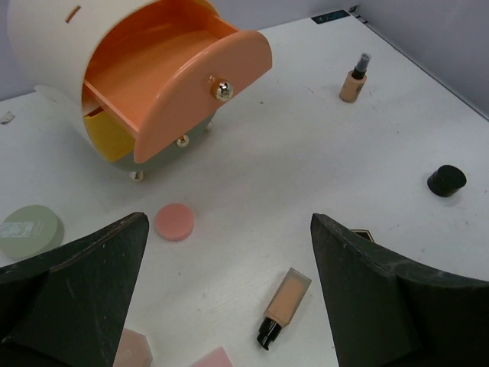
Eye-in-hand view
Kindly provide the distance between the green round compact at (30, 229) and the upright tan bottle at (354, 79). 58.8cm
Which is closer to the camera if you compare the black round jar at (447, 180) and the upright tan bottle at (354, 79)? The black round jar
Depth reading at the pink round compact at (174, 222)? 43.5cm
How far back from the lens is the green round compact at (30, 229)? 40.3cm
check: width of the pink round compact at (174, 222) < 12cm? Yes
